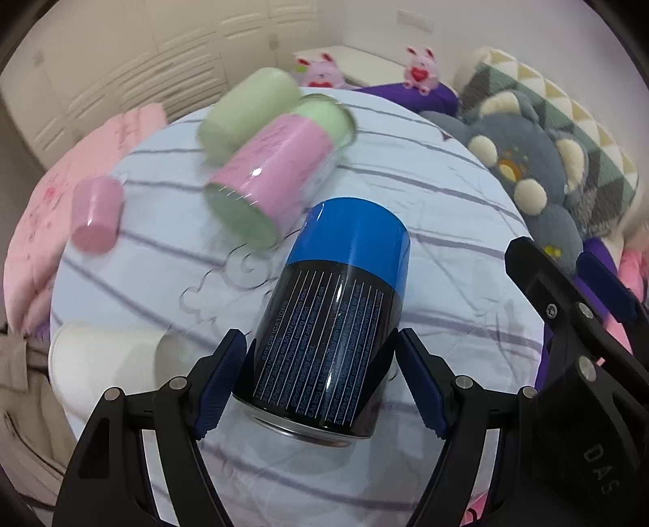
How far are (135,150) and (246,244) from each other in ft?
0.982

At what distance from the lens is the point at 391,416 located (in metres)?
0.125

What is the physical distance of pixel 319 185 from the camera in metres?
0.187

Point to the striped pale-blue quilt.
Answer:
(446, 227)

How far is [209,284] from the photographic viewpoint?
174mm

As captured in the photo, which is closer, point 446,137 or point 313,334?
point 313,334

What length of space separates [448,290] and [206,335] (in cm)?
17.2

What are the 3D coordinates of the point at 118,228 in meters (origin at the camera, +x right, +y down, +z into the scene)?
(-0.220, -0.043, 0.207)

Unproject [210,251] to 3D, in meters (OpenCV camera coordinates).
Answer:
(-0.087, -0.013, 0.188)

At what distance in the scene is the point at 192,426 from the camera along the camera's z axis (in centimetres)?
5.5

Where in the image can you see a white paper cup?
[102, 357]

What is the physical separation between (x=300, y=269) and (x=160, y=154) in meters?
0.299

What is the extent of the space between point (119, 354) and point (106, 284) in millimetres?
133

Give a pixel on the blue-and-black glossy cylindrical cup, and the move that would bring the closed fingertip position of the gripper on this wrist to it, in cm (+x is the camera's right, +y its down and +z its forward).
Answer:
(337, 316), offset (0.7, -1.6, -3.4)

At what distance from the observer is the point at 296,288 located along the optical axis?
106 mm

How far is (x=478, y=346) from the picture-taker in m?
0.140

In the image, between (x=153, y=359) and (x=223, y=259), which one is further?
(x=223, y=259)

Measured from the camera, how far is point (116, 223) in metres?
0.195

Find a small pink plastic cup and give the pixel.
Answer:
[97,213]

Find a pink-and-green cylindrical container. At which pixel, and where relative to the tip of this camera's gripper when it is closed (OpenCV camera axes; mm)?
(276, 174), offset (-26, -92, 15)

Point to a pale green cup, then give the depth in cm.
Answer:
[248, 110], 19.5 cm

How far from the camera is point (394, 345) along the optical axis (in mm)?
107

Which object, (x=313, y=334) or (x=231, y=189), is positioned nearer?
(x=313, y=334)
